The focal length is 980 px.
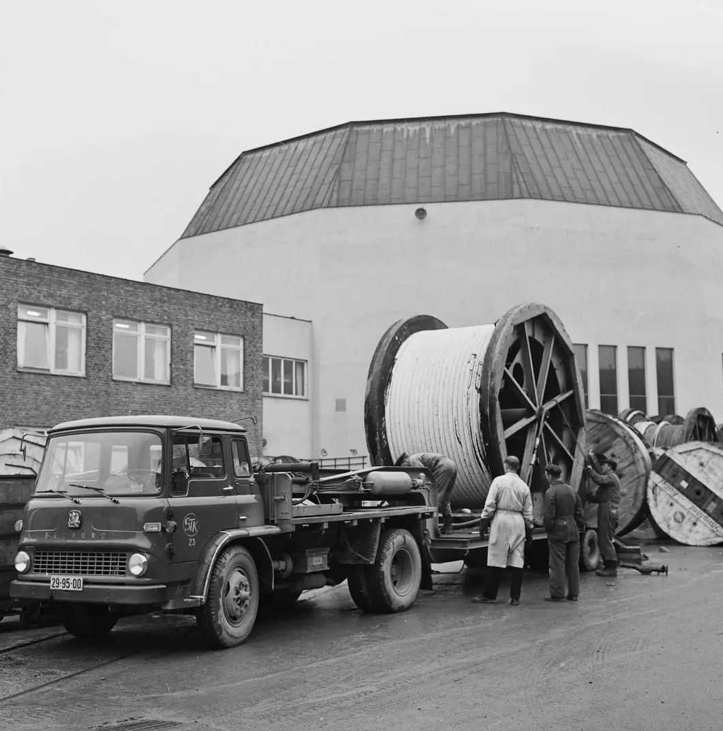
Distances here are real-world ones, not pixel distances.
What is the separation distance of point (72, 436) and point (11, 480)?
154cm

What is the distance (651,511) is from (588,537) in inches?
217

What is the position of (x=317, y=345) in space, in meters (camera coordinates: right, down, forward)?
(-1.78, -0.82, 39.24)

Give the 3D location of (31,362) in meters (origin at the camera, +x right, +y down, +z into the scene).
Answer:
(-8.49, -0.07, 25.12)

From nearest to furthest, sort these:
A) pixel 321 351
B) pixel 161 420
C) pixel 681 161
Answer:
pixel 161 420 < pixel 321 351 < pixel 681 161

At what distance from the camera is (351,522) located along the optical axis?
36.1 ft

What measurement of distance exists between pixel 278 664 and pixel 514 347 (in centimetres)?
811

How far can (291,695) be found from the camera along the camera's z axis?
7.18 meters

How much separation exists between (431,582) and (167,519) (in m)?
4.99

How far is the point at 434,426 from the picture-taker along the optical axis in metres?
14.0

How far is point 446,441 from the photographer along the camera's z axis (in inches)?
544

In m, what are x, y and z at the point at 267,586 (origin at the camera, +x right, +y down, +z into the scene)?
(-0.94, 2.21, 9.83)

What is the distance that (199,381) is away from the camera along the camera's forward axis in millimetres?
30009

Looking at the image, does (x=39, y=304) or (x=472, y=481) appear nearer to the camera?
(x=472, y=481)

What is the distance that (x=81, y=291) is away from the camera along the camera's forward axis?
87.1ft

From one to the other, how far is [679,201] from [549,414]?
30051 mm

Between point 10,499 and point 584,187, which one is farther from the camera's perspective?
point 584,187

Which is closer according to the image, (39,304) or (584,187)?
(39,304)

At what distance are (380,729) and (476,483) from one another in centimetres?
774

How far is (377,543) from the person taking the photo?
36.5 feet

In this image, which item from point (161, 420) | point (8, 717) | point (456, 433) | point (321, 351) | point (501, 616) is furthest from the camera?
point (321, 351)

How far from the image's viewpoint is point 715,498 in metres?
19.5

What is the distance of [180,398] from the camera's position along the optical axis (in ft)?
95.6
